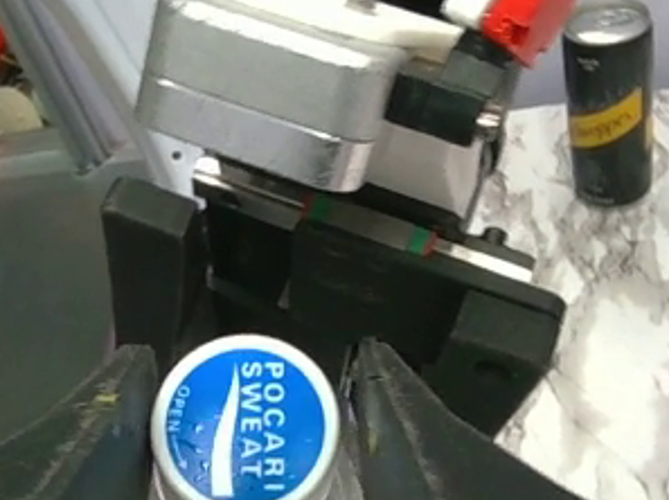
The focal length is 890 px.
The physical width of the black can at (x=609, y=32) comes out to 51 millimetres.
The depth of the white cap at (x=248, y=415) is 136 millimetres.
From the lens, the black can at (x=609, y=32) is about 552 millimetres away.
